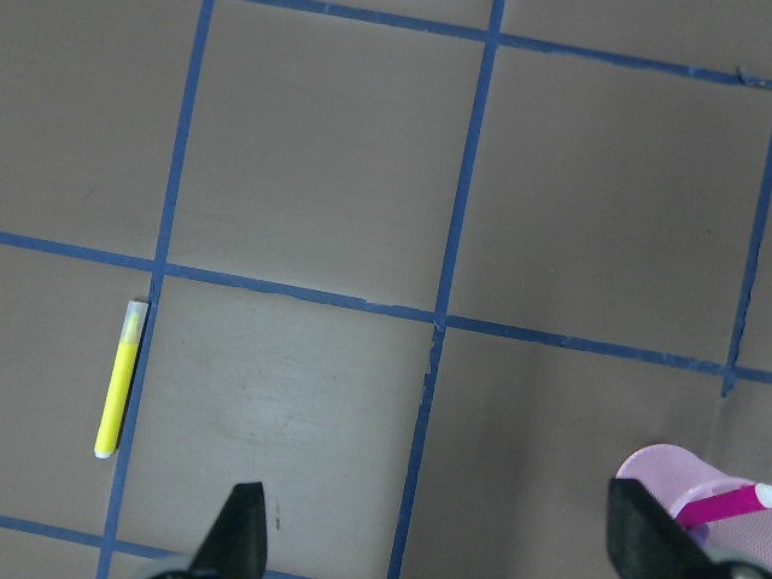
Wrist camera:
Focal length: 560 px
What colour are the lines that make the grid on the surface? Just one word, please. Blue
Approach-axis distance from fingertips to the yellow pen at (121, 380), please. 29.6 centimetres
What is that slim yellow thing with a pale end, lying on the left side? It looks like a marker or pen.
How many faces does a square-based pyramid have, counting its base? A square-based pyramid has five faces.
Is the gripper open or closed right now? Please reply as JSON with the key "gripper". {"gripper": "open"}
